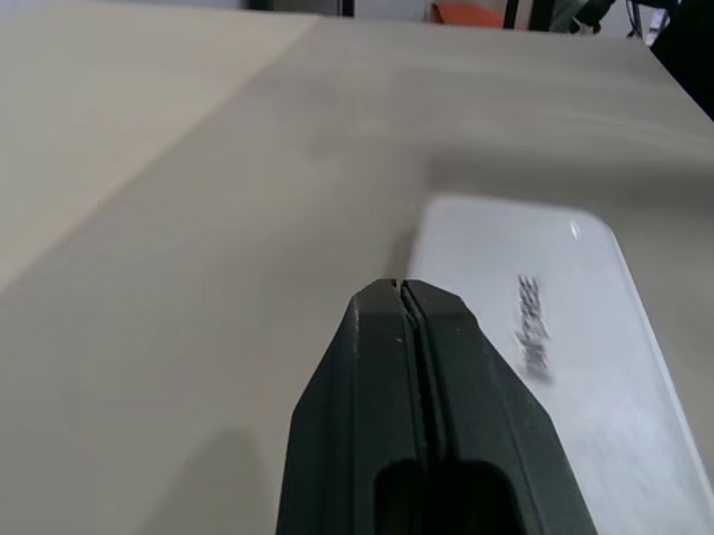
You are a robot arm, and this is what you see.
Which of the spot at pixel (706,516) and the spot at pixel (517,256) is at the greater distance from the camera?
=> the spot at pixel (517,256)
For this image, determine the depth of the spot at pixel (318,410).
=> 6.6 centimetres
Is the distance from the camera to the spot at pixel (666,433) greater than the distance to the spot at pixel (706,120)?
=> no
